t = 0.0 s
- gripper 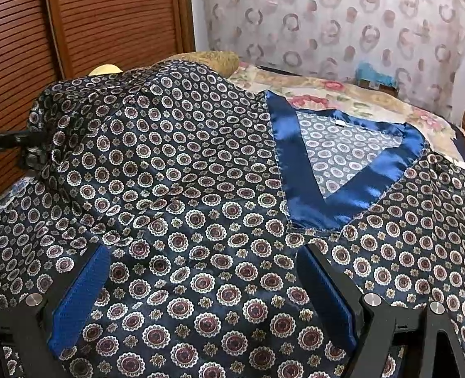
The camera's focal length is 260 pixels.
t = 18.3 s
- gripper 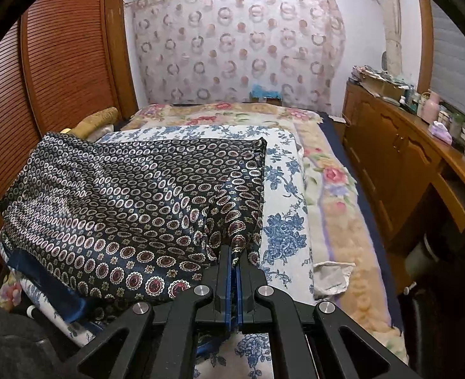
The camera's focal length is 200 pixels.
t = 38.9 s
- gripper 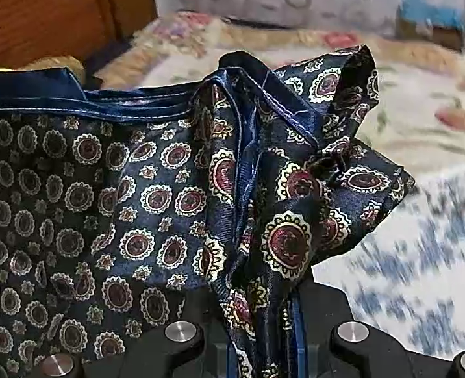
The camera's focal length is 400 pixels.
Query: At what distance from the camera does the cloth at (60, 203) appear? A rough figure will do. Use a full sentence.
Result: The cloth at (60, 203) appears at a camera distance of 7 in.
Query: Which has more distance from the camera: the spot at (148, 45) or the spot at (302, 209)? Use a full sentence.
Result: Ranking the spot at (302, 209) and the spot at (148, 45) by depth, the farther comes out as the spot at (148, 45).
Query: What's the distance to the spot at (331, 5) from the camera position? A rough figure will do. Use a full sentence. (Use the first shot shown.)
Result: The spot at (331, 5) is at a depth of 56 in.
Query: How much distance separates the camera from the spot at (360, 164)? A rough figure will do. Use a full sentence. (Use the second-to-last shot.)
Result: The distance between the lens and the spot at (360, 164) is 59 in.
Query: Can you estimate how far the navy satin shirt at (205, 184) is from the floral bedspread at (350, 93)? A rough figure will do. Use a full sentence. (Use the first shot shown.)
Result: The distance separating the floral bedspread at (350, 93) and the navy satin shirt at (205, 184) is roughly 47 in.
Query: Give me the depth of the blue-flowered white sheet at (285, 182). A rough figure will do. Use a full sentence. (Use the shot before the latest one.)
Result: Seen from the camera, the blue-flowered white sheet at (285, 182) lies at a depth of 12 in.
